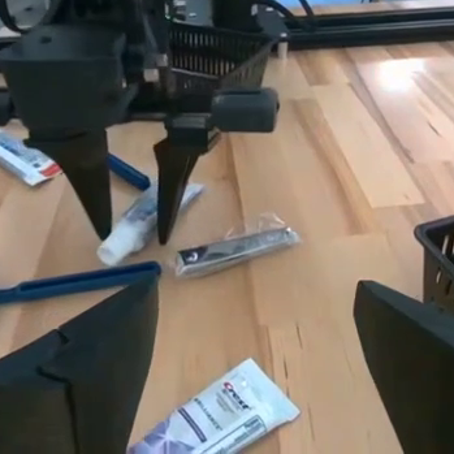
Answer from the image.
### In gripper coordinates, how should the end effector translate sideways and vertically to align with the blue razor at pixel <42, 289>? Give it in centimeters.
You'd move 12.0cm left and 7.0cm down.

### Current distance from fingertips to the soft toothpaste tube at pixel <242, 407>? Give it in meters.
Something like 0.105m.

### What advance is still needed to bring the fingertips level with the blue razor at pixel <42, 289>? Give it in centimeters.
Around 12.5cm forward.

